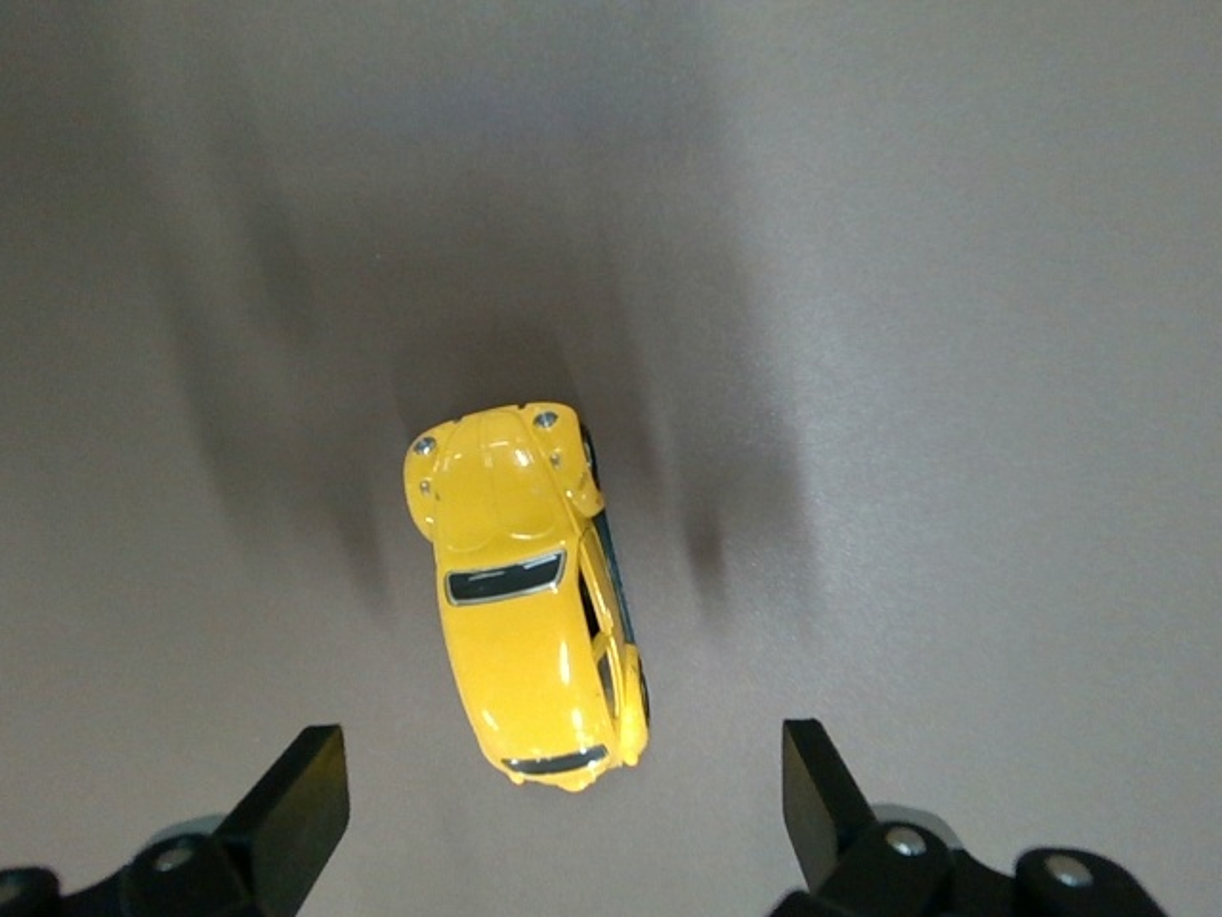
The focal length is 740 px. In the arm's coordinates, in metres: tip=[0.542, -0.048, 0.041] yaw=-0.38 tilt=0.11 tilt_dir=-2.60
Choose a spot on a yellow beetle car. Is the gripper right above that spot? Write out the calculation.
Yellow beetle car: pixel (503, 478)
Spot straight below the gripper: (567, 726)
Error right in the picture ≈ -0.014 m
Error up in the picture ≈ 0.055 m
Picture right, in the arm's axes = (cos(yaw), sin(yaw)) = (cos(-0.38), sin(-0.38)) = (0.929, -0.371)
Picture up, in the arm's axes = (-sin(yaw), cos(yaw)) = (0.371, 0.929)
Move = error right × picture right + error up × picture up = -0.014 × (0.929, -0.371) + 0.055 × (0.371, 0.929) = (0.007, 0.056) m
Target = tip + move = (0.542, -0.048) + (0.007, 0.056) = (0.549, 0.008) m
Length of the move = √(0.007² + 0.056²) = 0.056 m
Lined up (within 0.02 m)? 0.056 ≥ 0.02, so no
